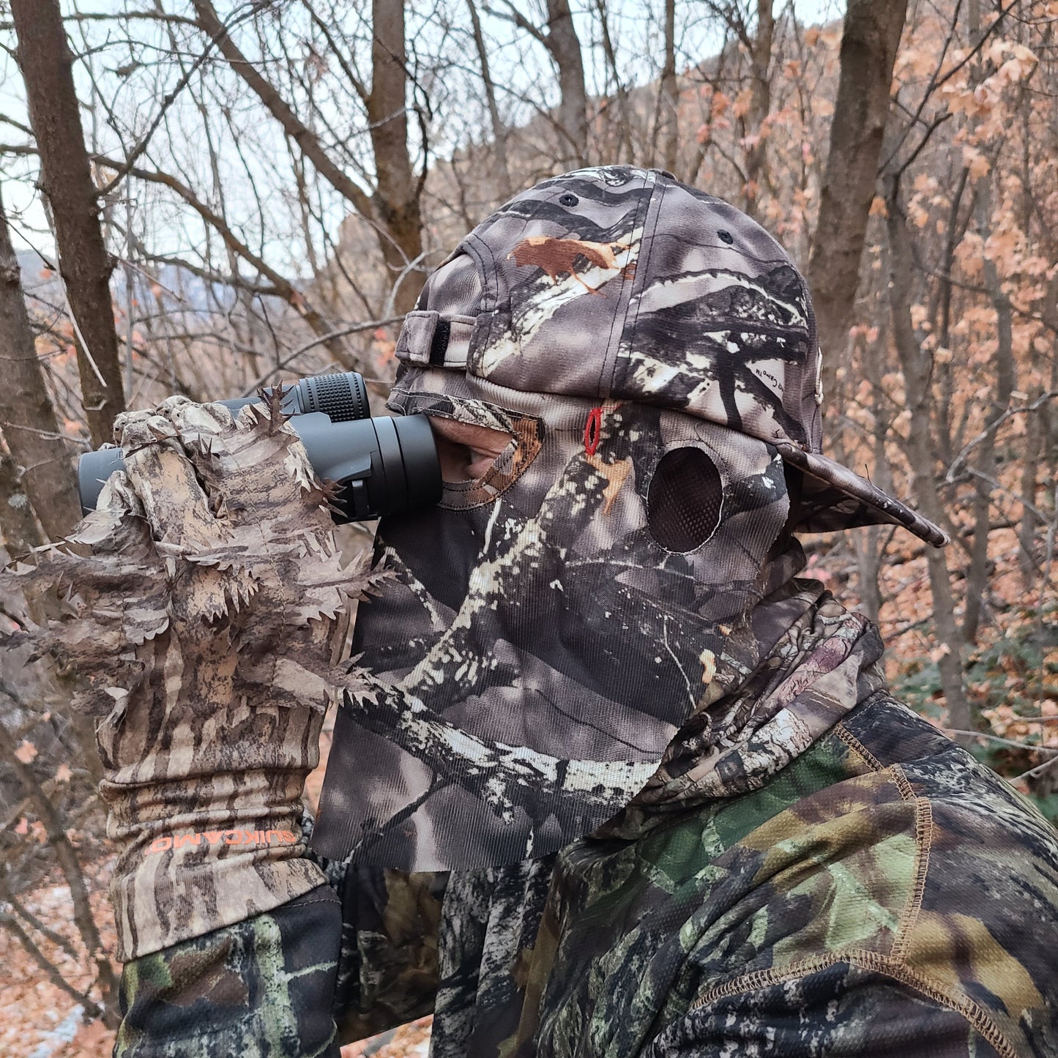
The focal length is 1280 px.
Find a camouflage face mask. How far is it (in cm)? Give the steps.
Position in the image: (579, 516)
Edges: (441, 865), (706, 199)
Span in the image = sqrt((706 - 441)^2 + (865 - 199)^2) = 717 px
Actual span ≈ 37.5 cm
Depth = focal length * actual span / span in the image = 1280 * 37.5 / 717 = 66.9 cm
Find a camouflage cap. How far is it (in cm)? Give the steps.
Position in the image: (646, 318)
Edges: (465, 238), (947, 539)
Span in the image = sqrt((947 - 465)^2 + (539 - 238)^2) = 568 px
Actual span ≈ 29.7 cm
Depth = focal length * actual span / span in the image = 1280 * 29.7 / 568 = 66.9 cm
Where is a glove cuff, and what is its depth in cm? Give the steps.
Position in the image: (207, 884)
Edges: (114, 917), (304, 853)
Span in the image = sqrt((304 - 114)^2 + (917 - 853)^2) = 200 px
Actual span ≈ 9.5 cm
Depth = focal length * actual span / span in the image = 1280 * 9.5 / 200 = 60.8 cm
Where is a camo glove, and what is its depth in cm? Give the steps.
Position in the image: (206, 659)
Edges: (197, 934), (206, 405)
Span in the image = sqrt((206 - 197)^2 + (934 - 405)^2) = 529 px
Actual span ≈ 25.3 cm
Depth = focal length * actual span / span in the image = 1280 * 25.3 / 529 = 61.2 cm
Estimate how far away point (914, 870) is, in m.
0.581
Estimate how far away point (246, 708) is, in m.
0.623
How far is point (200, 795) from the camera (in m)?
0.616
